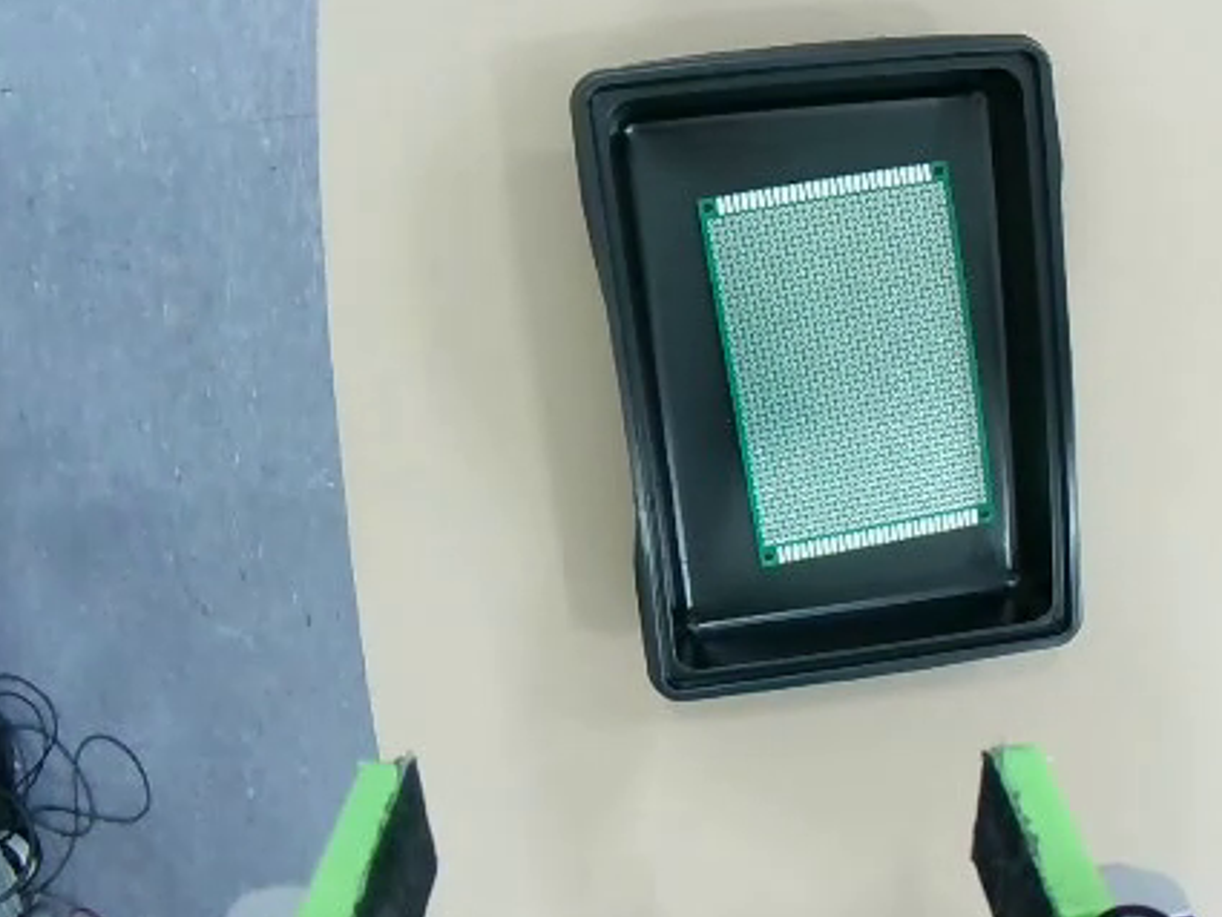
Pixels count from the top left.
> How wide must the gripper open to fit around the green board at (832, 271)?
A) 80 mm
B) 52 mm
A
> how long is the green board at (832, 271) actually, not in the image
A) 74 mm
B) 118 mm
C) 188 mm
B
